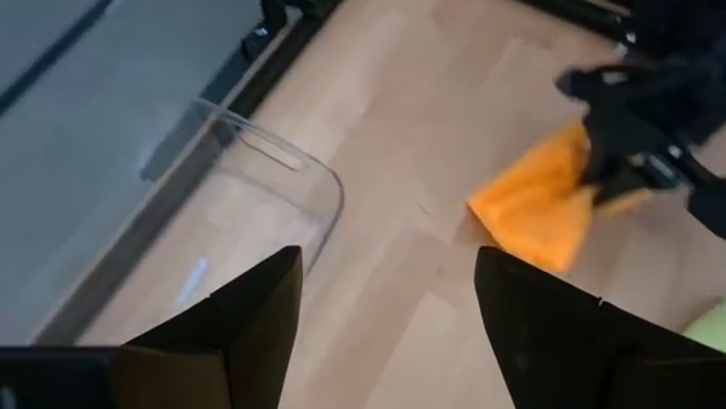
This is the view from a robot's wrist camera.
Q: How much distance separates the camera from the surface at column 471, row 231? Measure in millimeters.
A: 398 mm.
Q: Looking at this photo, what's the depth of the surface at column 641, row 84? Measure in millimeters.
A: 289 mm.
Q: Quick one: depth of the surface at column 228, row 1? Measure in millimeters.
A: 1540 mm.
Q: Nearer to camera: the surface at column 96, row 17, or the surface at column 339, row 101?
A: The surface at column 339, row 101.
Q: Depth of the surface at column 361, row 287 from the viewer? Measure in millimeters.
A: 377 mm.
Q: Distance from the surface at column 228, row 1 to the surface at column 361, row 287? Measure in millimeters.
A: 1519 mm.
